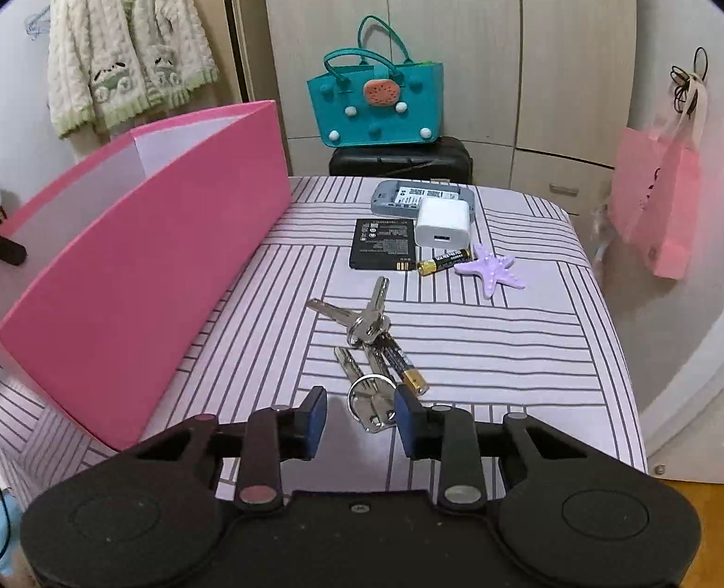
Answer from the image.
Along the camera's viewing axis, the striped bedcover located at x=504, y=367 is 185 millimetres out.
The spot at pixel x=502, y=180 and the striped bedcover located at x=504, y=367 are 943 millimetres apart.
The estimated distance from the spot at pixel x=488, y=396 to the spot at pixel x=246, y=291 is 178 millimetres.
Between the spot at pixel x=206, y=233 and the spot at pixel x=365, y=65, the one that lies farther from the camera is the spot at pixel x=365, y=65.
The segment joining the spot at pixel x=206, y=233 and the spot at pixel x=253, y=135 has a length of 95 millimetres.
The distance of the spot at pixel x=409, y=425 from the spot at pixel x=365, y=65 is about 851 millimetres.
